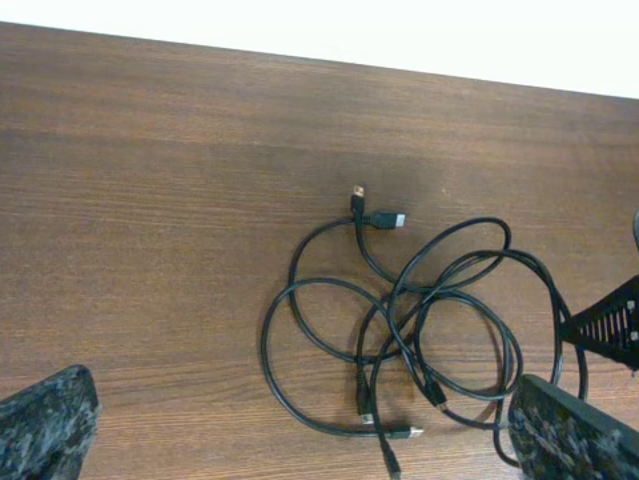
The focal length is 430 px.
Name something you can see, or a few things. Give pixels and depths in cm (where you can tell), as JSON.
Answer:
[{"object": "cables", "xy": [404, 332]}, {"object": "white wall", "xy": [420, 32], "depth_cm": 55.7}]

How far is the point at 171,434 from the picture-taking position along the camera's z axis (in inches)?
14.24

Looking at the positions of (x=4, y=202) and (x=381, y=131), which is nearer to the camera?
(x=4, y=202)

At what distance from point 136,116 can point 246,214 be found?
0.168 m

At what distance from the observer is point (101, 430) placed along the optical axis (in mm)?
351

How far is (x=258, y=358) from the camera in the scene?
405 mm

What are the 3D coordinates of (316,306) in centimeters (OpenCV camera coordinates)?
(-0.4, 6.7, 43.9)

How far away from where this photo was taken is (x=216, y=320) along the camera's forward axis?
1.343ft

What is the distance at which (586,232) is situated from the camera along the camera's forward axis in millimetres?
569

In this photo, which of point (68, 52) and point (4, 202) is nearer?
point (4, 202)

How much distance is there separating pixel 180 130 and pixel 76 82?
12.8 cm

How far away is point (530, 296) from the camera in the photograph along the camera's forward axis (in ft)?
1.660

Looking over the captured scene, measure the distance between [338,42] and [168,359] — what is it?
43.3 centimetres

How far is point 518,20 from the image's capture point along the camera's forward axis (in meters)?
0.553

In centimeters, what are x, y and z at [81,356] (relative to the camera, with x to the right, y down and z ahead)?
(-20.6, 10.1, 36.9)

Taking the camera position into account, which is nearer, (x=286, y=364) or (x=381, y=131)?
(x=286, y=364)

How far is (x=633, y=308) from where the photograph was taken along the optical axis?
12.02 inches

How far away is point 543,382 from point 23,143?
507mm
